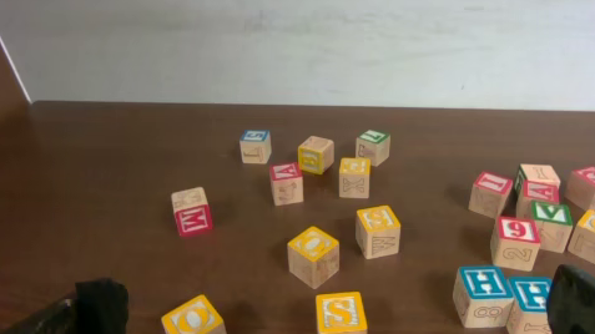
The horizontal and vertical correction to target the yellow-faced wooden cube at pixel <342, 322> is 1.2 centimetres to the right and 13.7 centimetres down.
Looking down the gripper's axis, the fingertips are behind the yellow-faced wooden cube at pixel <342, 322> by 11.4 centimetres.
